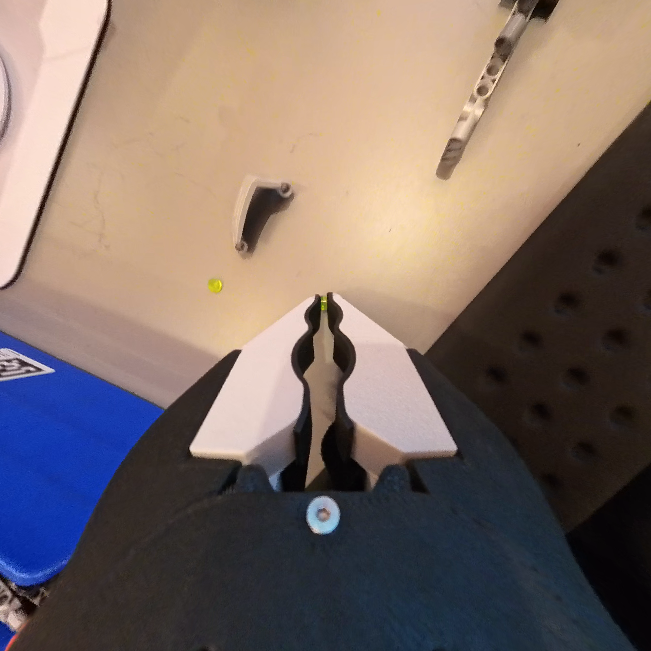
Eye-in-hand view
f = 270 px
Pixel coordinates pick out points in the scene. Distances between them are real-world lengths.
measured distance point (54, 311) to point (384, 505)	252 mm
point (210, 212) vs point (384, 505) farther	Point (210, 212)
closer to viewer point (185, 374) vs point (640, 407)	Point (640, 407)
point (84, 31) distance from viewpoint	168 mm
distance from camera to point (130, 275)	180 mm
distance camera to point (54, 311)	193 mm
